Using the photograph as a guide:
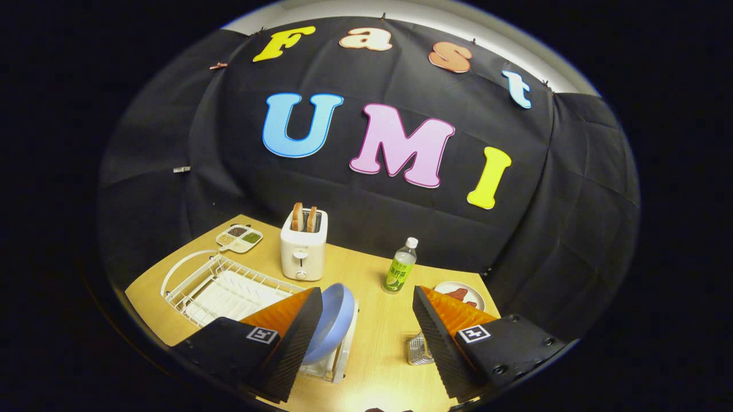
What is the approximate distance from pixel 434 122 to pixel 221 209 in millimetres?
1043

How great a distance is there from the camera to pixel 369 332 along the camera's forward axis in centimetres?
35.5

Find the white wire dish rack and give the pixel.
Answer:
(212, 286)

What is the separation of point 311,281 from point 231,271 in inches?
9.74

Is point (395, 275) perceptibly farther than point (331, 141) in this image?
No

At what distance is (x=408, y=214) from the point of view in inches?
28.15

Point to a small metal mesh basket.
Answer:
[420,350]

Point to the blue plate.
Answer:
(332, 323)

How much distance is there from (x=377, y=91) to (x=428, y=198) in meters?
0.505

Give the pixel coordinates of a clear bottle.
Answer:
[400,268]

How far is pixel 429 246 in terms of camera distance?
770mm

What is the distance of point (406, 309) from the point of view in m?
0.450

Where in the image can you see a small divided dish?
(239, 237)

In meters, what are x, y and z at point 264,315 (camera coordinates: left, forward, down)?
(0.065, 0.084, 0.071)

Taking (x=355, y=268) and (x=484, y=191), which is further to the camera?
(x=484, y=191)

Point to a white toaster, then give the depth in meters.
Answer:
(303,252), 0.421 meters

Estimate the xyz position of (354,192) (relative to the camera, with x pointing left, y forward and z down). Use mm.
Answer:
(60, 682, -89)

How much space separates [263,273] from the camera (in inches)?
17.83

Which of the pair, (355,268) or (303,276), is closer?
(303,276)

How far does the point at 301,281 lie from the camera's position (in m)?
0.472

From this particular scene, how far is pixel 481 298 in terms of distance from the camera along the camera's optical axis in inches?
19.11

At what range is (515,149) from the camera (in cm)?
61.4

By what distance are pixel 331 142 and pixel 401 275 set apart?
547mm
